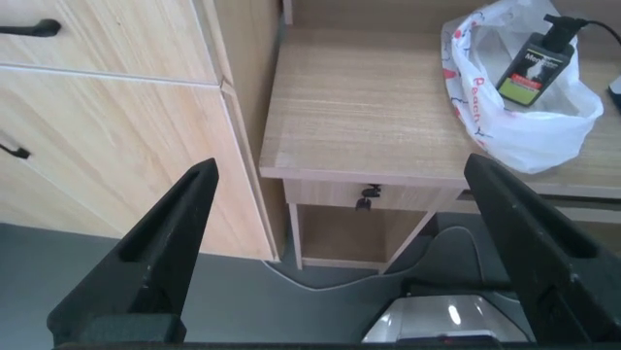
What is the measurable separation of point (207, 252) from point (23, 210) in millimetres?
531

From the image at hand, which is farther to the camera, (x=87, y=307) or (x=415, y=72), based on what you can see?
(x=415, y=72)

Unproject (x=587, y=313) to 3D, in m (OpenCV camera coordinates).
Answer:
(0.061, 0.029, 0.071)

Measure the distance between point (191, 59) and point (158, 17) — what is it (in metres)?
0.052

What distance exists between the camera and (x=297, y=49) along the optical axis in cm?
57.8

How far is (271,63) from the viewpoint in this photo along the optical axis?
573 mm

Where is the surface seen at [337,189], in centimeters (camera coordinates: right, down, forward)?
(4.2, 1.0, 51.4)

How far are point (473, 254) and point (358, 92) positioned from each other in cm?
87.5

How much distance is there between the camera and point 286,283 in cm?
107.5

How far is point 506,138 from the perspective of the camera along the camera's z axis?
0.417m

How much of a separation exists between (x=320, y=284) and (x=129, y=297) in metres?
1.055

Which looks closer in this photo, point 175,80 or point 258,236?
point 175,80

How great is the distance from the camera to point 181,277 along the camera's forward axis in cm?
9.6

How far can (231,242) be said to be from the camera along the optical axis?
2.931ft

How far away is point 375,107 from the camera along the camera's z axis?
516 mm

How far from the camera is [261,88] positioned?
53.1 centimetres

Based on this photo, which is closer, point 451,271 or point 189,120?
point 189,120

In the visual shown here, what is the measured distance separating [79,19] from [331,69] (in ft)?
1.176

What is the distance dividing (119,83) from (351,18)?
44.3cm

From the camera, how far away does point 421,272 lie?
1.098 meters

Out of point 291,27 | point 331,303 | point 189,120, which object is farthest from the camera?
point 331,303

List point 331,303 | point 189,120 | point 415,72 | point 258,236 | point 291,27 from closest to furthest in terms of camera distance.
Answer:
point 189,120, point 415,72, point 291,27, point 258,236, point 331,303

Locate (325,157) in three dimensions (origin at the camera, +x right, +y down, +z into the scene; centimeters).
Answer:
(2.2, -3.7, 46.6)
